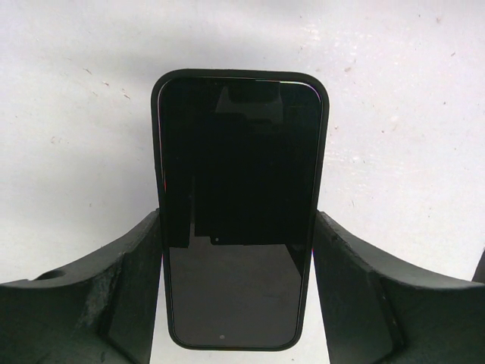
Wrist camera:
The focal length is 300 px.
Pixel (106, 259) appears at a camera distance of 9.0 cm.
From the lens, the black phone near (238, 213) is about 13.9 cm away.
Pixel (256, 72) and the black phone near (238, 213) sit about 6.3 cm from each other.
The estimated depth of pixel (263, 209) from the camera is 13.9 cm.
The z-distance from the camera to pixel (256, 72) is 12.2 cm.
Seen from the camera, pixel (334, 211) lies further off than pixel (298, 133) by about 9.1 cm.
